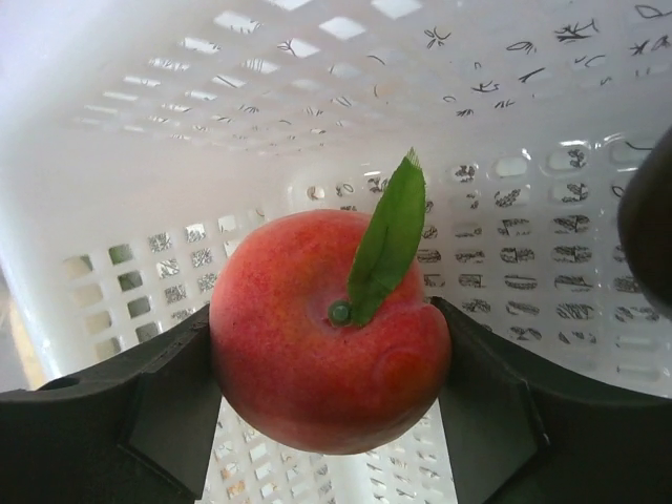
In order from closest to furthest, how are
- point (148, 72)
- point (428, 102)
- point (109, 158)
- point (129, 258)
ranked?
point (148, 72) → point (428, 102) → point (109, 158) → point (129, 258)

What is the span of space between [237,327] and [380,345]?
0.118 ft

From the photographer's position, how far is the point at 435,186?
0.475 ft

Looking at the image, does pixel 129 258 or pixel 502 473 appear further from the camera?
pixel 129 258

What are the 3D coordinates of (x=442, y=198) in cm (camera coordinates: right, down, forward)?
(3.7, -2.0, 14.5)

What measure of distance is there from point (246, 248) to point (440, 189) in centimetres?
7.1

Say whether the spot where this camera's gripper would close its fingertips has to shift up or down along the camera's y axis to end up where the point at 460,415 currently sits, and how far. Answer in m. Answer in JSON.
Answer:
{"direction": "down", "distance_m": 0.025}

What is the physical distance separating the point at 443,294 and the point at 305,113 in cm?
8.5

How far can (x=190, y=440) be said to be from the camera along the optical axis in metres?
0.103

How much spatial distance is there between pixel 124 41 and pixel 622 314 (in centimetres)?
14.3

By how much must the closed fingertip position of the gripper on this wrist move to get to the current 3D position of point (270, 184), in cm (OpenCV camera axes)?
(-2.6, -4.9, 2.4)

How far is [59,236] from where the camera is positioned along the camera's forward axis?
132 mm

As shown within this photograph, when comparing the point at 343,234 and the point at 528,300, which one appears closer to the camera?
the point at 343,234

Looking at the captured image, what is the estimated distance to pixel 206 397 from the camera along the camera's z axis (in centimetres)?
11.6

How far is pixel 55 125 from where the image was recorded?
10.2cm

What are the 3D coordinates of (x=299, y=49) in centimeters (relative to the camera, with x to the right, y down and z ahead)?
(-0.7, -3.7, 7.4)

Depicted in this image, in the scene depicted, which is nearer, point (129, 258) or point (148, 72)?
point (148, 72)

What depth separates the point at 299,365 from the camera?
9.9cm

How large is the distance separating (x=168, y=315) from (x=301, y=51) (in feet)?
0.387

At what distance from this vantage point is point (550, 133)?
11.5 centimetres

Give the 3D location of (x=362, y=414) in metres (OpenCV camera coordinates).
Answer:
(0.006, 0.038, 0.099)

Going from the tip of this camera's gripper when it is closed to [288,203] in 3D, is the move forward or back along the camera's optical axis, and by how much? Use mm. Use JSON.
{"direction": "forward", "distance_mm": 35}

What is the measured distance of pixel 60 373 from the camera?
0.139 meters

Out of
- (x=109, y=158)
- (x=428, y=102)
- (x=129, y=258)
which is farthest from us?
(x=129, y=258)

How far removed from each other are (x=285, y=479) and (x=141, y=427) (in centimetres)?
14.2

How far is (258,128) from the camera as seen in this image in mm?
122

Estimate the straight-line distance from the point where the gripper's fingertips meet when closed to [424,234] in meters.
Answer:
0.044
